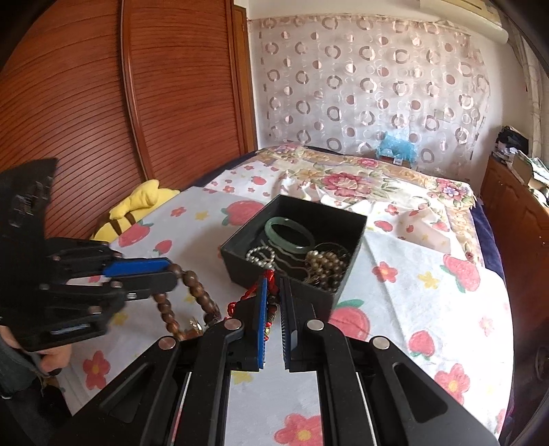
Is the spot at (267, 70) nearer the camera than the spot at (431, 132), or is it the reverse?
From the camera's viewpoint, the closer of the spot at (267, 70) and the spot at (431, 132) is the spot at (431, 132).
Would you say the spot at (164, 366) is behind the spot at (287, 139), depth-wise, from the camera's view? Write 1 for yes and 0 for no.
0
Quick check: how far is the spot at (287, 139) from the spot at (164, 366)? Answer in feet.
Between the spot at (287, 139) and the spot at (164, 366), the distance is 7.7 feet.
